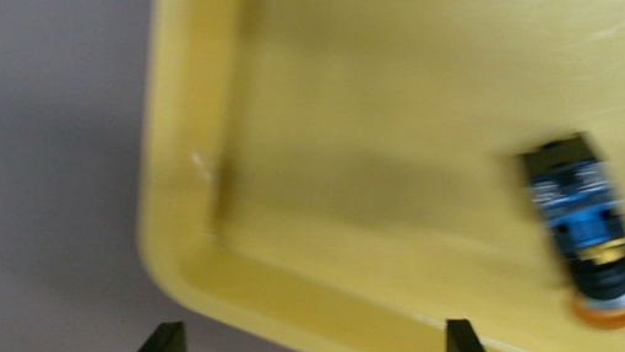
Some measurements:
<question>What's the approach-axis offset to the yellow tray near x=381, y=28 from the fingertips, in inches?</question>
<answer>Approx. 2.1 in.</answer>
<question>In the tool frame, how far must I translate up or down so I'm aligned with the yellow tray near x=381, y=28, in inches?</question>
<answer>It's 4.3 in up.</answer>
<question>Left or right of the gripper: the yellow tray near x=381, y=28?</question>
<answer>I'd say right.</answer>
